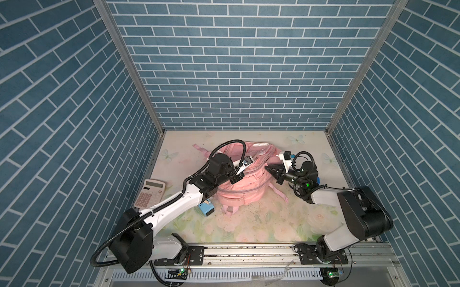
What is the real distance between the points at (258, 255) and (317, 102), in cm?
91.3
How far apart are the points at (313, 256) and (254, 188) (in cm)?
37.2
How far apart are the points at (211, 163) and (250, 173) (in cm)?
23.6
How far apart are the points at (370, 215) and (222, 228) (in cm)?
59.0
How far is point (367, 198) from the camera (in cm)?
51.0
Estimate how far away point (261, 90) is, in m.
1.017
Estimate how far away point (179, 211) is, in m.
0.508
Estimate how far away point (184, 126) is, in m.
1.258
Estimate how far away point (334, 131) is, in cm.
124.0
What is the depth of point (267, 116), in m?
1.162
